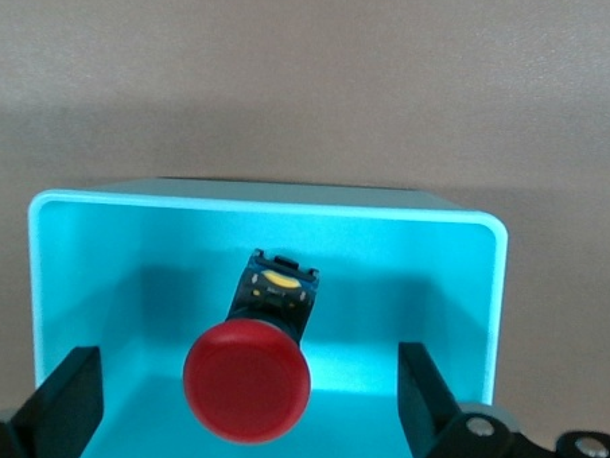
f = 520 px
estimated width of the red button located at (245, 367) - 37 mm
